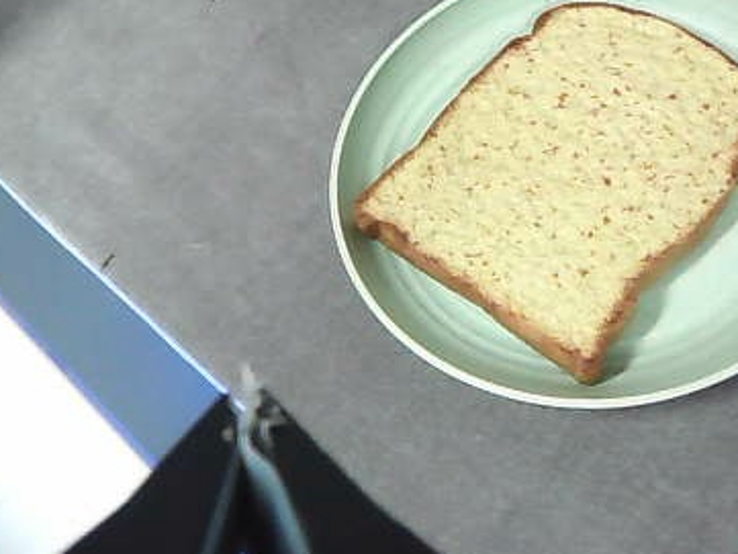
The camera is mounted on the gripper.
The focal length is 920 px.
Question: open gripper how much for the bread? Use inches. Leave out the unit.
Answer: 4

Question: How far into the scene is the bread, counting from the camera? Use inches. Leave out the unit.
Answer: 14

